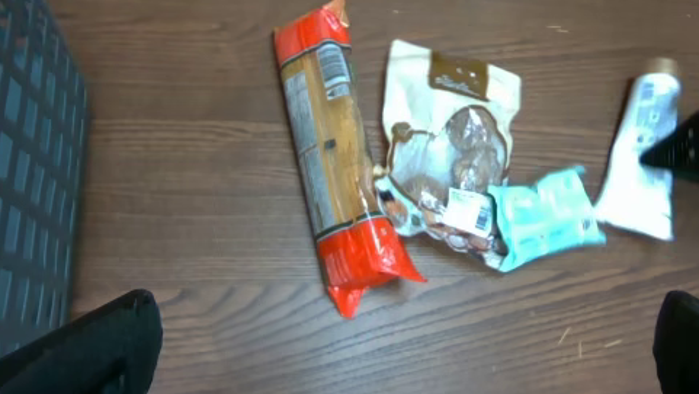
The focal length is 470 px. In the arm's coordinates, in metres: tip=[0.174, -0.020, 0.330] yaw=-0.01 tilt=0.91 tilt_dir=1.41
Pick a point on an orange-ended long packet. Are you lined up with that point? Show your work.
Orange-ended long packet: pixel (361, 247)
Going straight down, the gripper lands at: (317, 356)
Error right in the picture ~ 0.026 m
Error up in the picture ~ 0.082 m
Picture right, in the arm's axes = (cos(yaw), sin(yaw)) = (cos(-0.01), sin(-0.01)) = (1.000, -0.010)
Picture up, in the arm's axes = (-sin(yaw), cos(yaw)) = (0.010, 1.000)
Move = error right * picture right + error up * picture up = 0.026 * (1.000, -0.010) + 0.082 * (0.010, 1.000) = (0.027, 0.082) m
Goal = tip + move = (0.174, -0.020) + (0.027, 0.082) = (0.201, 0.062) m
Length of the move = sqrt(0.027**2 + 0.082**2) = 0.086 m
Lined up (within 0.02 m)? 0.086 >= 0.02, so no
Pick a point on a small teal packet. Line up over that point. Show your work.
Small teal packet: pixel (545, 214)
Going straight down, the gripper lands at: (317, 356)
Error right in the picture ~ 0.208 m
Error up in the picture ~ 0.130 m
Picture right, in the arm's axes = (cos(yaw), sin(yaw)) = (cos(-0.01), sin(-0.01)) = (1.000, -0.010)
Picture up, in the arm's axes = (-sin(yaw), cos(yaw)) = (0.010, 1.000)
Move = error right * picture right + error up * picture up = 0.208 * (1.000, -0.010) + 0.130 * (0.010, 1.000) = (0.209, 0.128) m
Goal = tip + move = (0.174, -0.020) + (0.209, 0.128) = (0.383, 0.108) m
Length of the move = sqrt(0.209**2 + 0.128**2) = 0.245 m
Lined up to begin with (within 0.02 m)? 0.245 >= 0.02, so no
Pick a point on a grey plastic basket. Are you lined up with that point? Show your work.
Grey plastic basket: pixel (9, 83)
Going straight down, the gripper lands at: (317, 356)
Error right in the picture ~ -0.194 m
Error up in the picture ~ 0.136 m
Picture right, in the arm's axes = (cos(yaw), sin(yaw)) = (cos(-0.01), sin(-0.01)) = (1.000, -0.010)
Picture up, in the arm's axes = (-sin(yaw), cos(yaw)) = (0.010, 1.000)
Move = error right * picture right + error up * picture up = -0.194 * (1.000, -0.010) + 0.136 * (0.010, 1.000) = (-0.193, 0.138) m
Goal = tip + move = (0.174, -0.020) + (-0.193, 0.138) = (-0.019, 0.118) m
Length of the move = sqrt((-0.193)**2 + 0.138**2) = 0.237 m
Lined up (within 0.02 m)? 0.237 >= 0.02, so no
